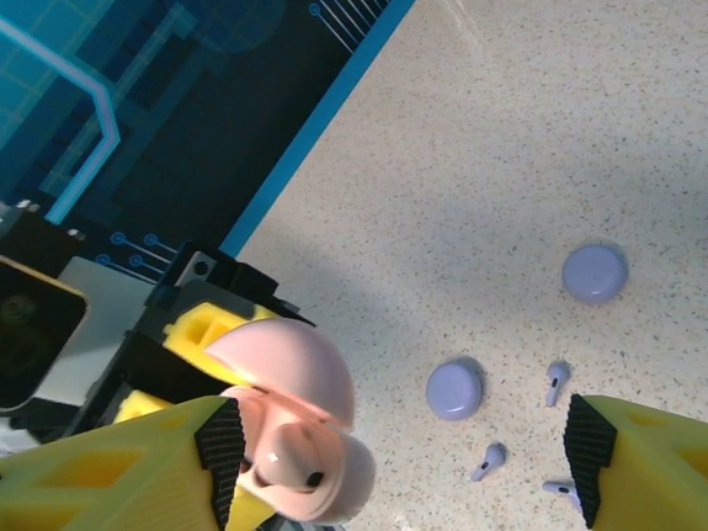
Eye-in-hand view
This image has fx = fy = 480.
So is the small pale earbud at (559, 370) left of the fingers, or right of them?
right
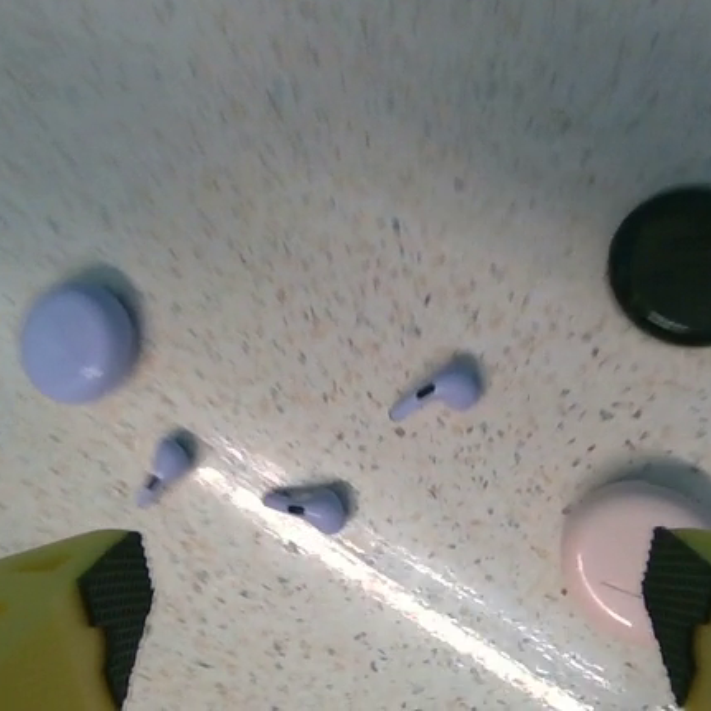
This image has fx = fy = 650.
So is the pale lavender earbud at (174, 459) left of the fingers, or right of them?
left
